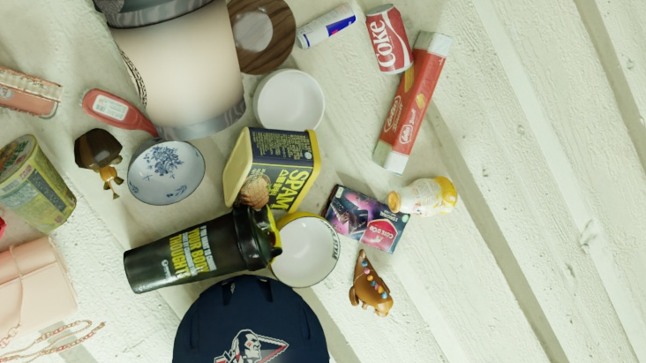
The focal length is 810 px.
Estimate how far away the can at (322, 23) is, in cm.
119.0
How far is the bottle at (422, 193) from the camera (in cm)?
130.5
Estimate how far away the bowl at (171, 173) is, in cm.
114.5
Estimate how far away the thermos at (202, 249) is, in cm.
116.0
